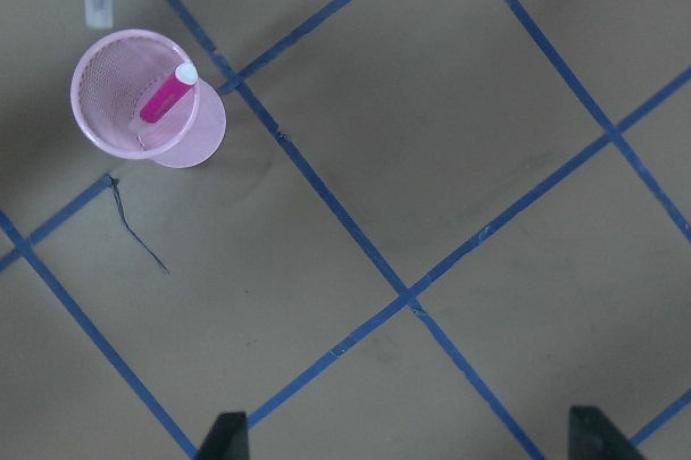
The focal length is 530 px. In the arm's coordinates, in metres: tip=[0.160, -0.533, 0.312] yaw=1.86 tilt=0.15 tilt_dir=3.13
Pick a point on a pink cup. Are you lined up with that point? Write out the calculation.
Pink cup: pixel (125, 67)
Spot straight below the gripper: (365, 306)
Gap right in the picture ≈ -0.186 m
Gap up in the picture ≈ 0.196 m
Picture right, in the arm's axes = (cos(yaw), sin(yaw)) = (cos(1.86), sin(1.86)) = (-0.285, 0.958)
Picture up, in the arm's axes = (-sin(yaw), cos(yaw)) = (-0.958, -0.285)
Move = gap right * picture right + gap up * picture up = -0.186 * (-0.285, 0.958) + 0.196 * (-0.958, -0.285) = (-0.135, -0.234) m
Goal = tip + move = (0.160, -0.533) + (-0.135, -0.234) = (0.025, -0.767) m
Distance to move = sqrt((-0.135)^2 + (-0.234)^2) = 0.270 m
Lined up (within 0.02 m)? 0.270 >= 0.02, so no
